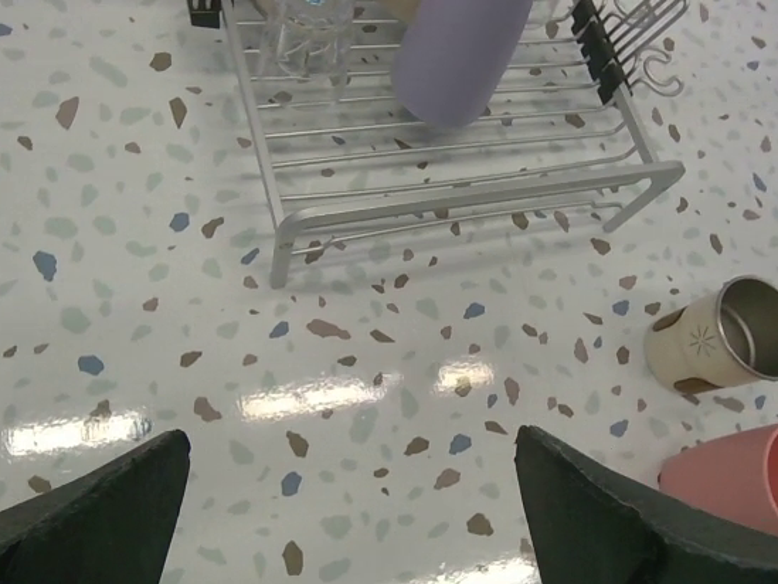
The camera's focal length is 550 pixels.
Suppose the image is rotated 180 degrees. Which of the beige cup near [717, 326] or the coral-pink cup near [761, 478] would end up nearer the top edge? Return JSON.
=> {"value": "the coral-pink cup"}
If objects were handed over in order from the top of the image to the bottom, which of the coral-pink cup near [761, 478] or the beige cup near [717, 326] would be handed over first? Return JSON.
=> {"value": "the beige cup"}
A crop window starts centred on the image; to move it farther from the beige cup near [717, 326], should it slide right or left? Return JSON.
=> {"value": "left"}
If someone crossed the coral-pink cup near [761, 478] over to the gripper's opposite side, would it move left or right as seen by the camera? Return JSON.
=> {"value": "left"}
